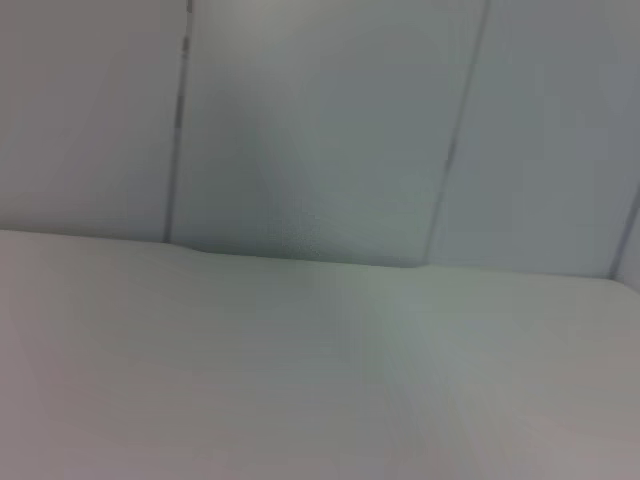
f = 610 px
From the lens, point (x=115, y=274) is about 0.689 metres away.
From the viewpoint of this photo, point (x=592, y=172) is 0.991 metres away.
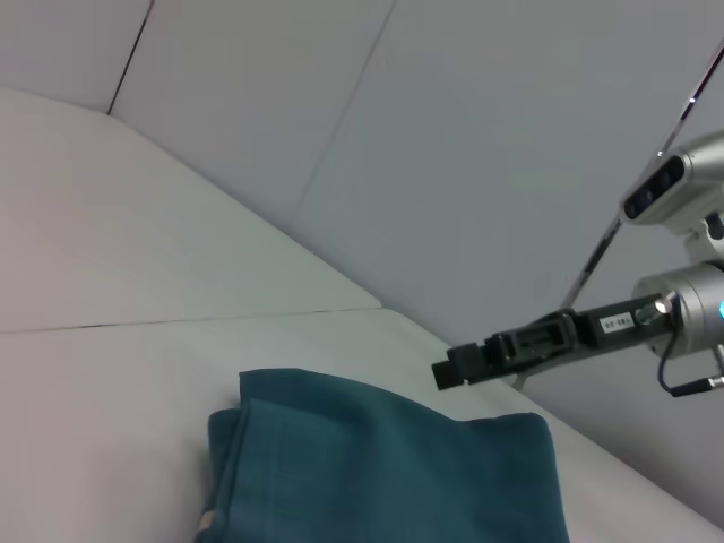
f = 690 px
From the lens, point (x=104, y=201) is about 0.720 metres away.
From the viewpoint of this photo, point (x=532, y=77) is 0.817 metres away.
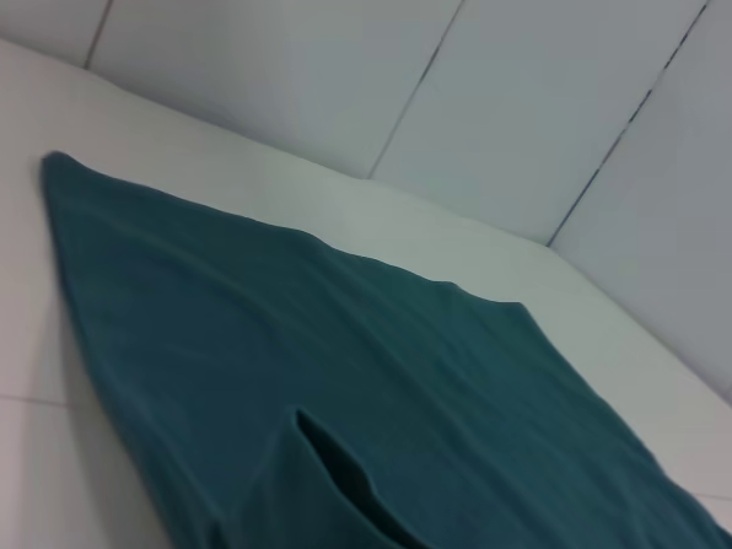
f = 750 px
From the lens, the shirt near (x=375, y=401) is about 0.503 metres away.
From the viewpoint of this photo, point (x=556, y=294) is 1.014 metres away.
